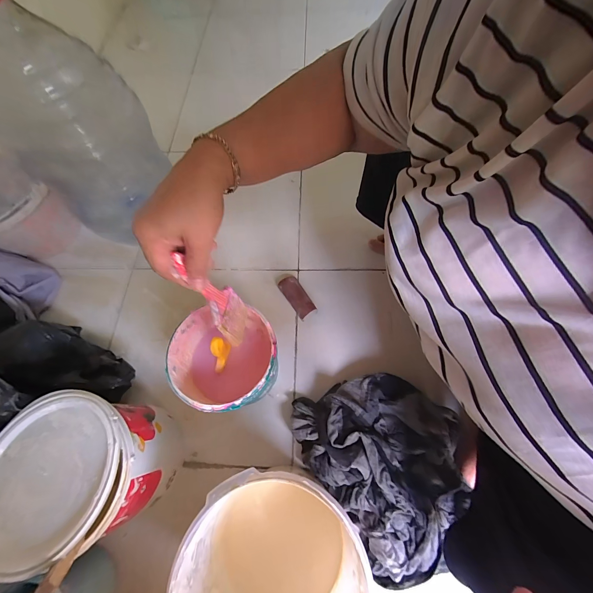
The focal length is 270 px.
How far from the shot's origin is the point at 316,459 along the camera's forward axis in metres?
0.441

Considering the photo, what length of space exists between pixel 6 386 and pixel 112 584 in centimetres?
33.1

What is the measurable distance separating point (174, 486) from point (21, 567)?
0.211 m

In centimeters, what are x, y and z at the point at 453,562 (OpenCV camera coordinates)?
(19.1, 32.4, 33.3)

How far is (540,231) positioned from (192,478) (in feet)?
1.888

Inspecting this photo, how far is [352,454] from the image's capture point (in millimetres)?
409

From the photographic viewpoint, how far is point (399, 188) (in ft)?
0.857

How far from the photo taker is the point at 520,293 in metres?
0.195

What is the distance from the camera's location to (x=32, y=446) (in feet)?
1.091

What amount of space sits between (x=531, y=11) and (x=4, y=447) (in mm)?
610

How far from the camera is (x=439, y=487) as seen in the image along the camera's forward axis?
0.401 m

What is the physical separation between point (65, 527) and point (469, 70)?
0.528 meters

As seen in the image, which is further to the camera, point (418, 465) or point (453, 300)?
point (418, 465)

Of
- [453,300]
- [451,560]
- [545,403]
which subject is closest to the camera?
[545,403]

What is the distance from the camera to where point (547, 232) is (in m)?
0.181

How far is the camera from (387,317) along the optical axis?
570 mm

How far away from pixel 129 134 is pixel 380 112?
52.7cm

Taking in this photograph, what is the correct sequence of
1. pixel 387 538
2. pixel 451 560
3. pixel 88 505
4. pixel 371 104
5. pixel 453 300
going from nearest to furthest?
pixel 453 300
pixel 371 104
pixel 88 505
pixel 451 560
pixel 387 538

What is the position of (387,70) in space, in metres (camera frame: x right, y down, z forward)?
(0.077, -0.192, 0.232)

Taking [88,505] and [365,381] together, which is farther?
[365,381]

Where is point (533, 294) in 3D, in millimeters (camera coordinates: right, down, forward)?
(164, -1, 189)

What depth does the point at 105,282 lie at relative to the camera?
0.625m

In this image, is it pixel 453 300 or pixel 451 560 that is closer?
pixel 453 300
